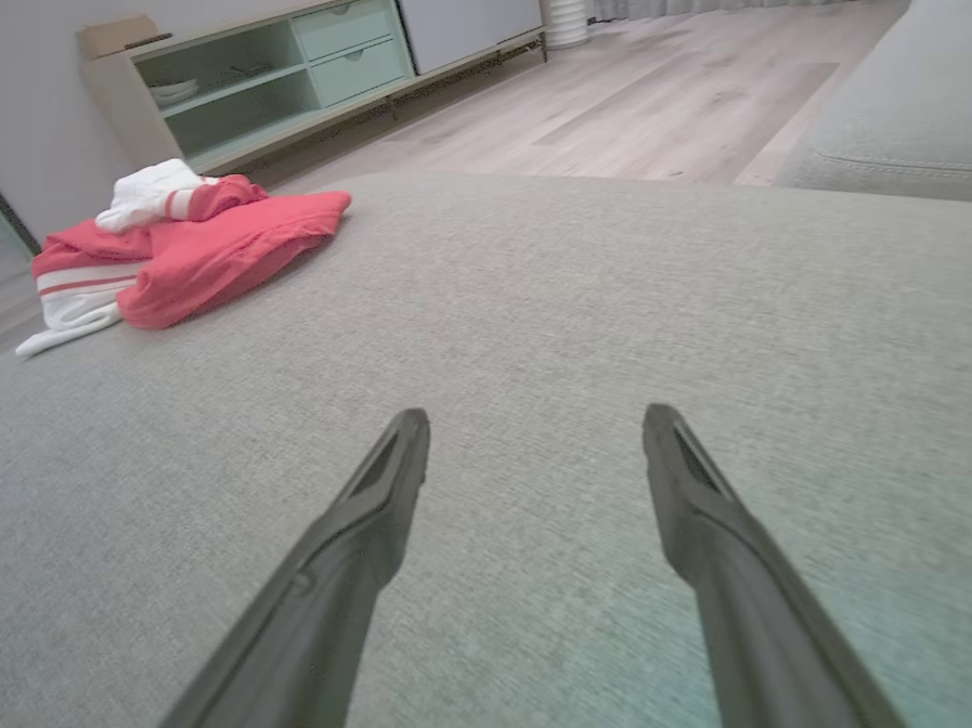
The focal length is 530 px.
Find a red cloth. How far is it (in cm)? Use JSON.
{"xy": [207, 258], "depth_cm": 30.7}
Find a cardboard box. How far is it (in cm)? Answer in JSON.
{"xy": [106, 38], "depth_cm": 153.1}
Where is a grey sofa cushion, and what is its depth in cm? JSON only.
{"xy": [934, 363], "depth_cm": 16.9}
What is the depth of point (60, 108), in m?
1.598
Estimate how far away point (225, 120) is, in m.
1.771
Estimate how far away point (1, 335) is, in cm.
131.0
